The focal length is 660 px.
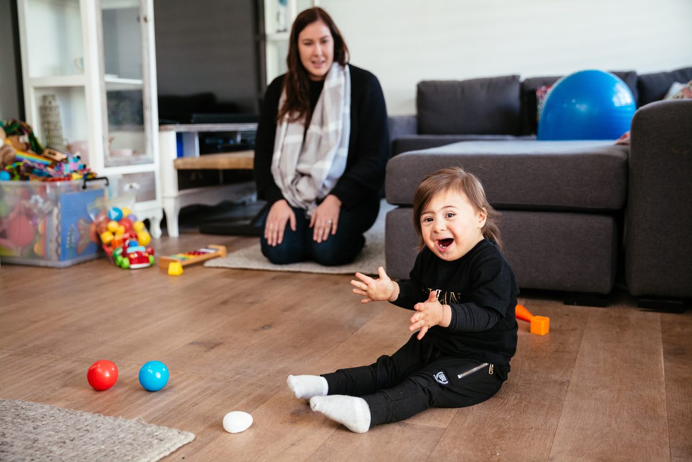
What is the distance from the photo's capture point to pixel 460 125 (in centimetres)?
408

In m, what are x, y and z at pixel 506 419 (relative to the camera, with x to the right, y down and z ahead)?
(0.28, 0.33, 1.16)

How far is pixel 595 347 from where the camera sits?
5.05 ft

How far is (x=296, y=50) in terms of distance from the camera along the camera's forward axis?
247 centimetres

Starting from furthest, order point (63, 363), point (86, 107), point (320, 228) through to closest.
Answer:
point (86, 107) → point (320, 228) → point (63, 363)

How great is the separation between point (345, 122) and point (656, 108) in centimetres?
111

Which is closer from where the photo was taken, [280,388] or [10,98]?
[280,388]

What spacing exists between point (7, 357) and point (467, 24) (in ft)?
12.1

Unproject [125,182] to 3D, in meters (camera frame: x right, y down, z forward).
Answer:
(-0.99, -0.22, 2.96)

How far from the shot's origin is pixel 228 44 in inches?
153

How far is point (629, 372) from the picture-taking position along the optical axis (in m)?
1.37

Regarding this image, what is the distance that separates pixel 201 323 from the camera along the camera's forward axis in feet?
5.74

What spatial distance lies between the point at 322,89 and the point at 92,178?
3.22 feet

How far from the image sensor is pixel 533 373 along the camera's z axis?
138 cm

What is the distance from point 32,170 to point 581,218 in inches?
78.1

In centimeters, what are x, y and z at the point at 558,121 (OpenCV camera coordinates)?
(88, -45, 272)

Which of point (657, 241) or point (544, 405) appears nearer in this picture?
point (544, 405)

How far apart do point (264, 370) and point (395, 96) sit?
357 centimetres

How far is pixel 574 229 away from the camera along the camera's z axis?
6.15 ft

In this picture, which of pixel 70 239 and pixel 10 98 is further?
pixel 10 98

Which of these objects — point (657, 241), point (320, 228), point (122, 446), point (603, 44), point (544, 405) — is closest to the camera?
point (122, 446)

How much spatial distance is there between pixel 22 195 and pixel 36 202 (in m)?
0.07

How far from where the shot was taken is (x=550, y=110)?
2744mm
